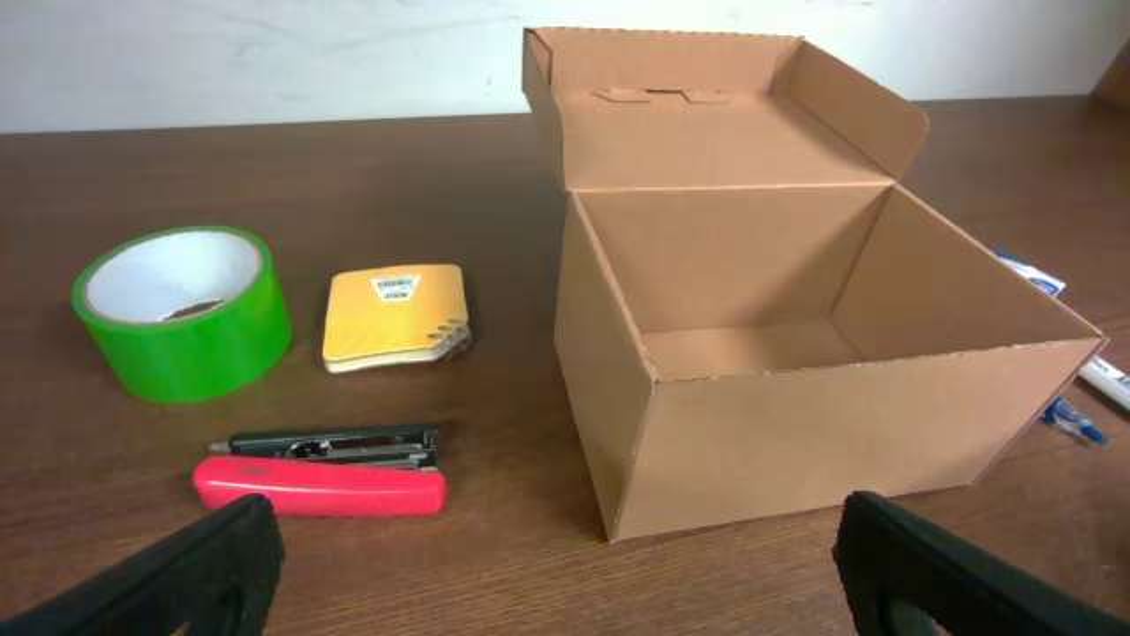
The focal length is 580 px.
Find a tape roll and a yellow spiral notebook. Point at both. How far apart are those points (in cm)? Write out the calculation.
Tape roll: pixel (179, 301), depth ≈ 33.6 cm
Yellow spiral notebook: pixel (398, 306), depth ≈ 33.4 cm
Offset across the image ≈ 13.1 cm
Depth offset = 33.6 - 33.4 = 0.2 cm
Distance = sqrt(offset across the image^2 + depth offset^2) = sqrt(13.1^2 + 0.2^2) = 13.1 cm
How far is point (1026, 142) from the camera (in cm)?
66.3
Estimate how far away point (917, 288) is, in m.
0.304
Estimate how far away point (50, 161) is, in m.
0.457
